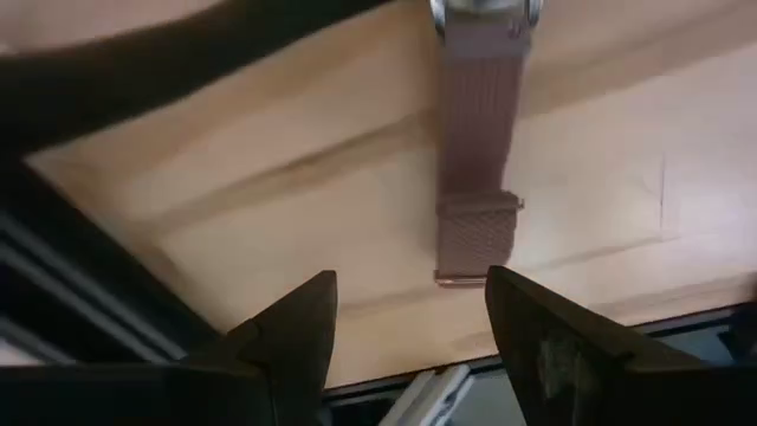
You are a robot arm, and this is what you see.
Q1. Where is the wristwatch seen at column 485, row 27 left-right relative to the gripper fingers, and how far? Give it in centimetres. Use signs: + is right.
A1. +1.8

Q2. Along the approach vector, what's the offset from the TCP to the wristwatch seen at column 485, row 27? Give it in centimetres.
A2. 1.7

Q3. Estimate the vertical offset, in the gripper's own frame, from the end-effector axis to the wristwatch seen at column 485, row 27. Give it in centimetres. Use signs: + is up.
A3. +6.8

